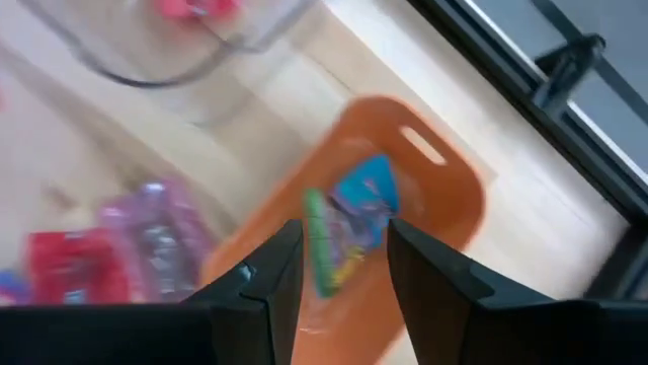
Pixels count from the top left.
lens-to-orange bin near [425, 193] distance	23 centimeters
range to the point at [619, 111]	26 centimeters
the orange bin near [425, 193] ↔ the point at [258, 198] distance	12 centimeters
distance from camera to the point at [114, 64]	22 centimeters
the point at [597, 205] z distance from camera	27 centimeters
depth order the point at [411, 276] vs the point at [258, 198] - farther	The point at [258, 198]
